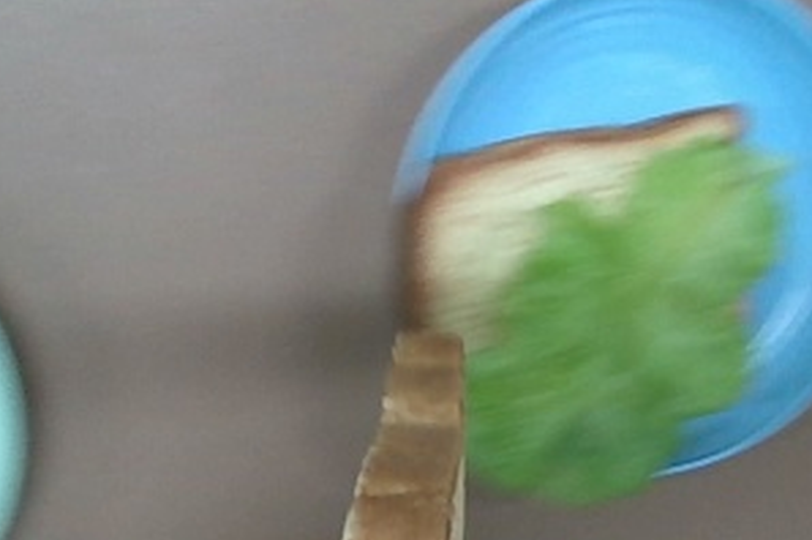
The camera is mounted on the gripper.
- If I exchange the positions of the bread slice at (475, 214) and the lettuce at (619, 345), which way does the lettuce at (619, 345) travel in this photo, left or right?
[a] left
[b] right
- a
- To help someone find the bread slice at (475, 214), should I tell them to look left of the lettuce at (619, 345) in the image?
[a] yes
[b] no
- a
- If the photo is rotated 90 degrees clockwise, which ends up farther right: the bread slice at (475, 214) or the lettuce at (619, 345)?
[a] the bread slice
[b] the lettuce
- a
